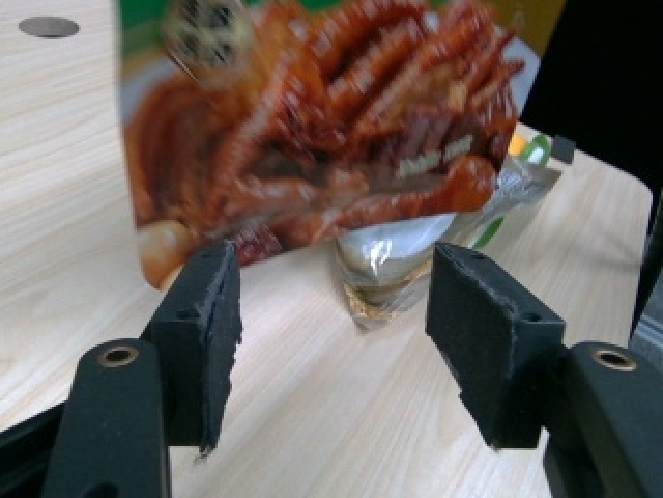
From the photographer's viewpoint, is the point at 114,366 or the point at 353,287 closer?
the point at 114,366

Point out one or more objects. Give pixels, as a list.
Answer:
- packet [313, 135]

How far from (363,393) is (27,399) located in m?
0.145

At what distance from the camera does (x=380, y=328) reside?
24.3 cm

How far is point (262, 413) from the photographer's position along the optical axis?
7.69 inches

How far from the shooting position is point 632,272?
32.9 centimetres

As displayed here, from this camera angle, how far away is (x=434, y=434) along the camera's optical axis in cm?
20.9

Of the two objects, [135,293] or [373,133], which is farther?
[135,293]

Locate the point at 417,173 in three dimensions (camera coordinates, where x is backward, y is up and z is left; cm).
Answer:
(-21.1, 3.5, -3.9)

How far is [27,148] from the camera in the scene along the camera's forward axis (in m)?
0.274

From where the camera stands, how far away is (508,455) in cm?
21.0

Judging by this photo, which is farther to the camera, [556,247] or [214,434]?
[556,247]

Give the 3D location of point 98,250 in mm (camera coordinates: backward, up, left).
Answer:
(-233, -1, 126)

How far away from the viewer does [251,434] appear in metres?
0.188

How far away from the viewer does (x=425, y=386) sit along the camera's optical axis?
22.5 cm

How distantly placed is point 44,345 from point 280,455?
11.5cm

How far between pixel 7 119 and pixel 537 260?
0.373 metres

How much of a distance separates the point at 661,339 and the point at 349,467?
1.365 metres
